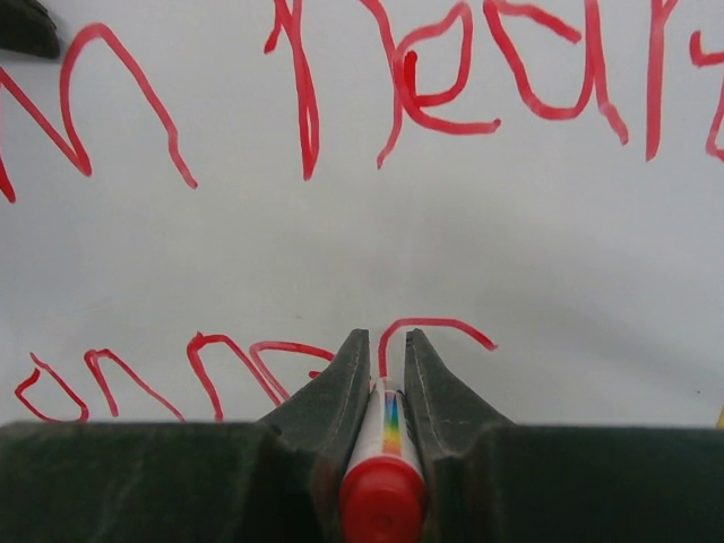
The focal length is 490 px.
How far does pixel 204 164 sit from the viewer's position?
5.75 inches

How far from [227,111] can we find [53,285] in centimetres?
10.2

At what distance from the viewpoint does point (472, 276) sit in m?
0.149

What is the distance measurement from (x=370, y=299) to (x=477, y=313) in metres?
0.035

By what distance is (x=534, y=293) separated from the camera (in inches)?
5.83

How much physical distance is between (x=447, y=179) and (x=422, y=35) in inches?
1.45

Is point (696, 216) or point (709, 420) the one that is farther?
point (709, 420)

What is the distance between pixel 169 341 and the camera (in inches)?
7.44

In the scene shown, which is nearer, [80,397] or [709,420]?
[709,420]

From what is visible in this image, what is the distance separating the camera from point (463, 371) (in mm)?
170

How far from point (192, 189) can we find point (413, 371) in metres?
0.089

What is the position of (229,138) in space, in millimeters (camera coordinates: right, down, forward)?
(-37, -37, 140)

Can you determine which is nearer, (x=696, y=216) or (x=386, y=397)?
(x=386, y=397)

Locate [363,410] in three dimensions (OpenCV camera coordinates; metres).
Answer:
(0.001, 0.029, 0.102)

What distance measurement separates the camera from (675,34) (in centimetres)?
10.6

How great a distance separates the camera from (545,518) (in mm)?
30

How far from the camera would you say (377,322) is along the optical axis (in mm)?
166

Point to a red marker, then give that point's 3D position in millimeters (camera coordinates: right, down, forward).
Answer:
(384, 474), at (3, 29, 69)
